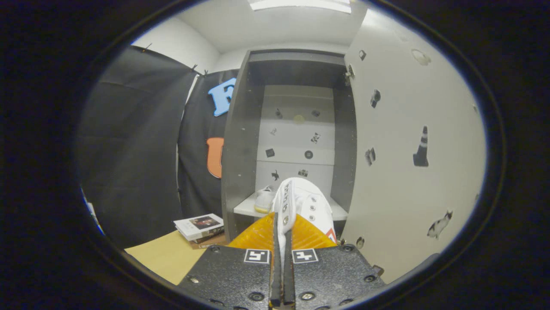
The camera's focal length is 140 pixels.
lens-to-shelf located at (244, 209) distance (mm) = 386
